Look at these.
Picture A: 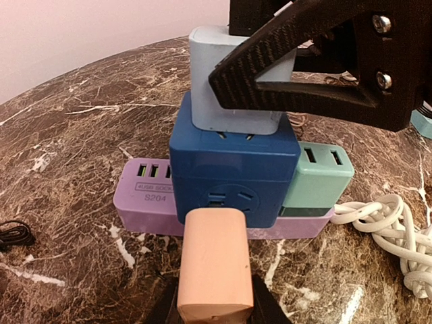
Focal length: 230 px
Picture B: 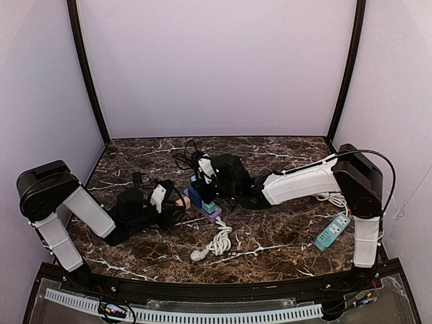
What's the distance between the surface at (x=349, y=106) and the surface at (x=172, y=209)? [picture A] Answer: Approximately 0.115 m.
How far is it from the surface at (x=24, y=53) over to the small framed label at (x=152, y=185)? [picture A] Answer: Approximately 0.417 m.
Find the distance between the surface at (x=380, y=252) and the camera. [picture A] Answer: Approximately 0.153 m.
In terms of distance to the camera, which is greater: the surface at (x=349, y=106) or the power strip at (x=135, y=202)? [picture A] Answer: The power strip at (x=135, y=202).
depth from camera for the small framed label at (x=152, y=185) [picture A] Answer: Approximately 0.156 m.
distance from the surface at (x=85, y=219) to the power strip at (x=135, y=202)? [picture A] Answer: Approximately 0.059 m.
